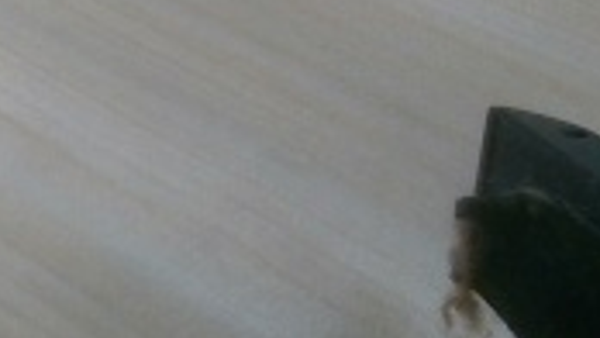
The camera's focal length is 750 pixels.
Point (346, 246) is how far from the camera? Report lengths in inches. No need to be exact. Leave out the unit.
5
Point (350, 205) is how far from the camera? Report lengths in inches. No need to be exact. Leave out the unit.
6
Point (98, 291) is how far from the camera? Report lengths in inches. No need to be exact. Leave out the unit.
5
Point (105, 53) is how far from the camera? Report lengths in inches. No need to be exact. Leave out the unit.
6
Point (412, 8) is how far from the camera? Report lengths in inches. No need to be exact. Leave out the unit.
6
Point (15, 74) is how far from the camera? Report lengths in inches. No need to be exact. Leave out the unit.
6
